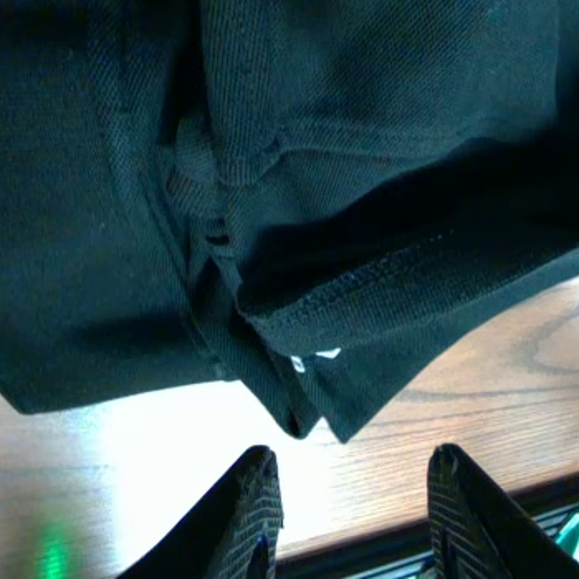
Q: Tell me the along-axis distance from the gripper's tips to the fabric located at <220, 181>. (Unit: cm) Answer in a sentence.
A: For the fingertips to be even with the fabric located at <220, 181>, the arm must advance 6.2 cm.
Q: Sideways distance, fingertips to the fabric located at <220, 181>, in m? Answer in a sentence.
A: The lateral shift required before the jaws line up with the fabric located at <220, 181> is 0.033 m left.
